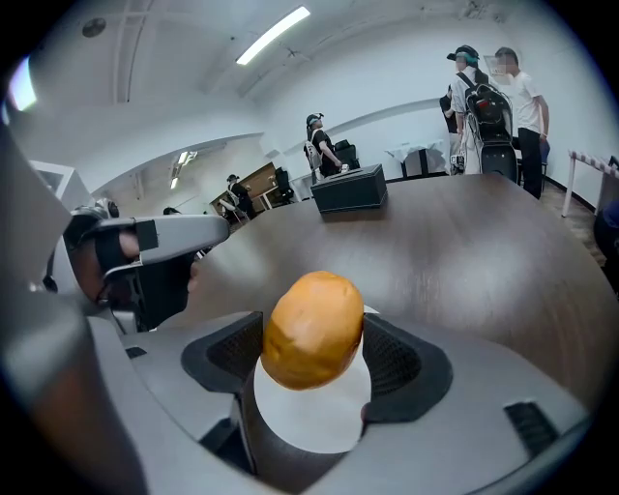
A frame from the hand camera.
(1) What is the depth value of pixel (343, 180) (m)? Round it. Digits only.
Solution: 0.41
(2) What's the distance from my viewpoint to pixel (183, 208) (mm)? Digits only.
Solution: 6044
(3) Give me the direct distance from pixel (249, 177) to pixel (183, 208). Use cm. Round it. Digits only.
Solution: 437
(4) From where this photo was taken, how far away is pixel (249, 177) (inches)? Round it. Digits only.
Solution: 196
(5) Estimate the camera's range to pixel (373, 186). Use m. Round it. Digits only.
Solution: 0.37
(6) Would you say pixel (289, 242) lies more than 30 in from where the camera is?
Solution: No
